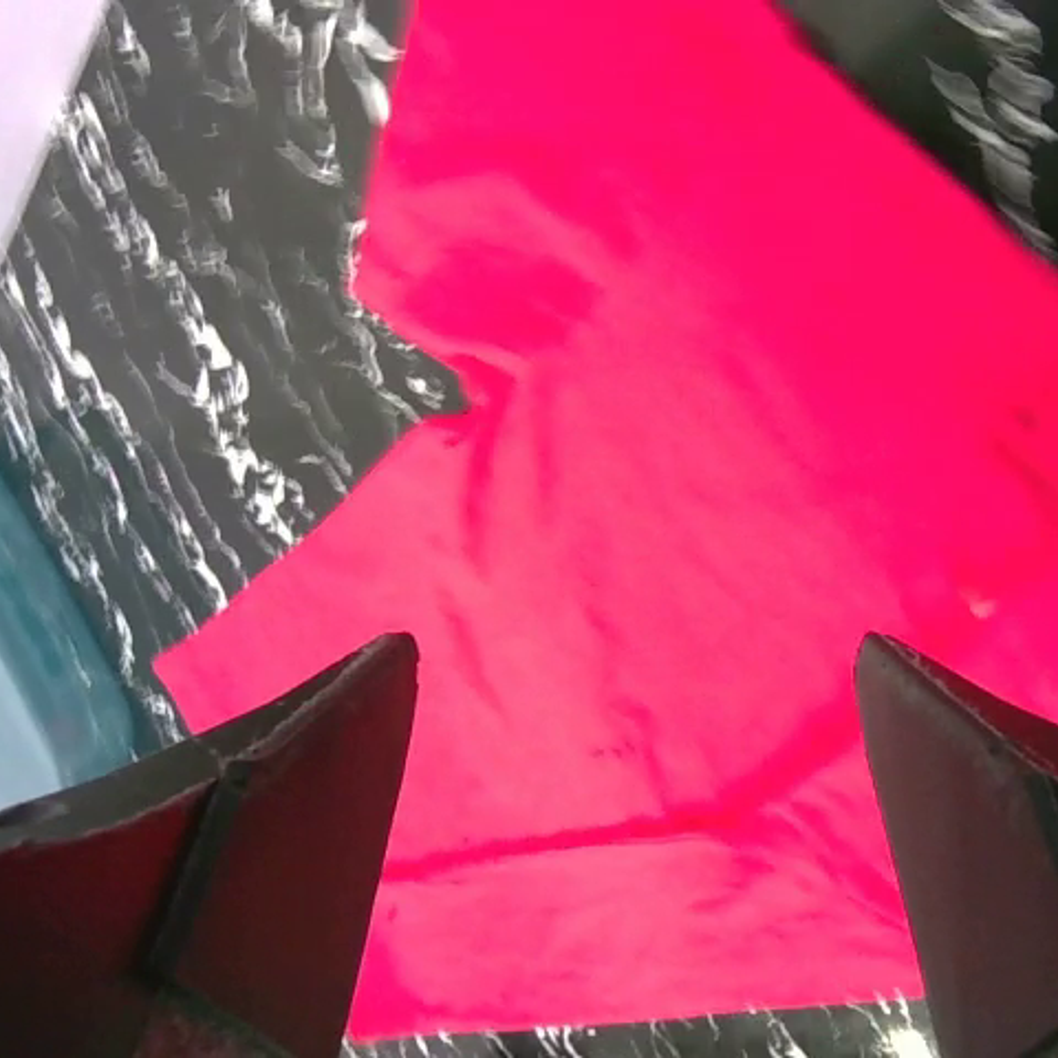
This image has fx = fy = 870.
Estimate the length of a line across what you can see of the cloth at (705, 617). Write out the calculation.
True size ≈ 45.5 cm
Edges: (406, 63), (909, 994)
Size in the image = sqrt((909 - 406)^2 + (994 - 63)^2) = 1058 px
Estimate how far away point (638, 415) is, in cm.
35.6
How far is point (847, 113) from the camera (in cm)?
28.1
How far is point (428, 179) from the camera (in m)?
0.378
